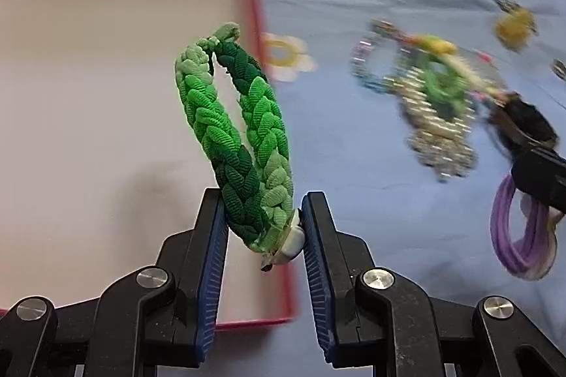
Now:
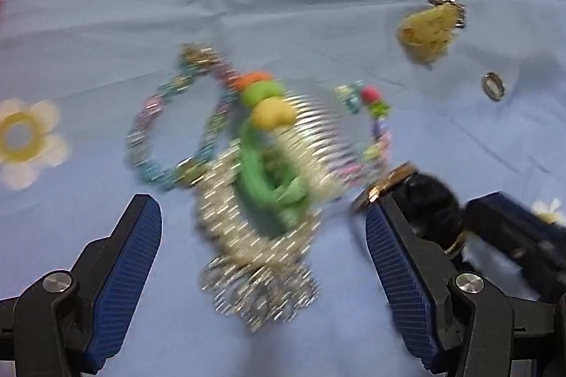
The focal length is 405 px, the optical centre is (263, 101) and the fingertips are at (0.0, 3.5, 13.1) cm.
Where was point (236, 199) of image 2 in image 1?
[423, 98]
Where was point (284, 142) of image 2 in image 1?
[450, 63]
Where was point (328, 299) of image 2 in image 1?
[482, 168]
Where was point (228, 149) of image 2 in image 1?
[414, 72]
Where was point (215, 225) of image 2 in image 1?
[415, 109]
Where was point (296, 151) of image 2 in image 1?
[457, 70]
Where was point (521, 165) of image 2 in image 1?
out of view
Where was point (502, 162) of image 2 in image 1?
out of view
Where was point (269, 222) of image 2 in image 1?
[446, 111]
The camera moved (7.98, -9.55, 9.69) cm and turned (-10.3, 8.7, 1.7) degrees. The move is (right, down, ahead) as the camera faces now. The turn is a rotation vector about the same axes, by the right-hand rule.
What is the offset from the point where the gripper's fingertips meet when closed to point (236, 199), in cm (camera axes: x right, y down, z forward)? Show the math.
Same point in image 1: (423, 98)
Lens distortion: small
Corrected for the turn = (423, 98) rotated by (10.3, -8.7, -1.7) degrees = (356, 22)
Shift in y = 22 − 199 = -177 px
Pixels from centre = 22 − 101 = -79 px
Depth = (focal length × move down − pixels from centre × move ahead) ÷ shift = (405 × (-9.55) − (-79) × 9.69) ÷ (-177) = (-3867.75 − (-765.51)) ÷ (-177) = -3102.24 ÷ (-177) = 17.5 cm
Right of the camera = (x − centre x) × depth ÷ focal length = (236 − 263) × 17.5 ÷ 405 = -1.2 cm
Down from the camera = (y − centre y) × depth ÷ focal length = (199 − 101) × 17.5 ÷ 405 = 4.2 cm
Offset = (right, down, depth) − fingertips = (-1.2, 4.2, 17.5) − (0.0, 3.5, 13.1) = (-1.2, 0.7, 4.4) cm
Between the fingers? no
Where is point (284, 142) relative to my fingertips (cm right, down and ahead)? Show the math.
Same point in image 1: (450, 63)
Lens distortion: noticeable, but triangulation still works here
Corrected for the turn = (450, 63) rotated by (10.3, -8.7, -1.7) degrees = (382, -13)
Shift in y = -13 − 142 = -155 px
Pixels from centre = -13 − 101 = -114 px
Depth = (focal length × move down − pixels from centre × move ahead) ÷ shift = (405 × (-9.55) − (-114) × 9.69) ÷ (-155) = (-3867.75 − (-1104.66)) ÷ (-155) = -2763.09 ÷ (-155) = 17.8 cm
Right of the camera = (x − centre x) × depth ÷ focal length = (284 − 263) × 17.8 ÷ 405 = 0.9 cm
Down from the camera = (y − centre y) × depth ÷ focal length = (142 − 101) × 17.8 ÷ 405 = 1.8 cm
Offset = (right, down, depth) − fingertips = (0.9, 1.8, 17.8) − (0.0, 3.5, 13.1) = (0.9, -1.7, 4.7) cm
Between the fingers? no
